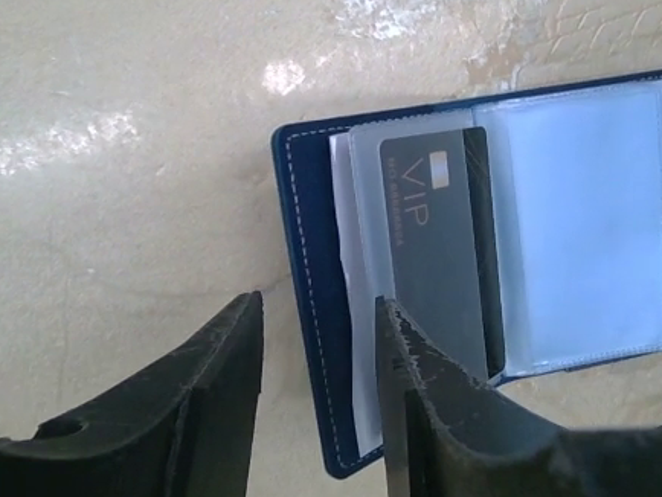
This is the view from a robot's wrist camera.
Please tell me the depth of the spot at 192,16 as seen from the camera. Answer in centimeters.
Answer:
18.8
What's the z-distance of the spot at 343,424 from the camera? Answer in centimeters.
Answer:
17.2
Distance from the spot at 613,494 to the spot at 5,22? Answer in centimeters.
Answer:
21.0
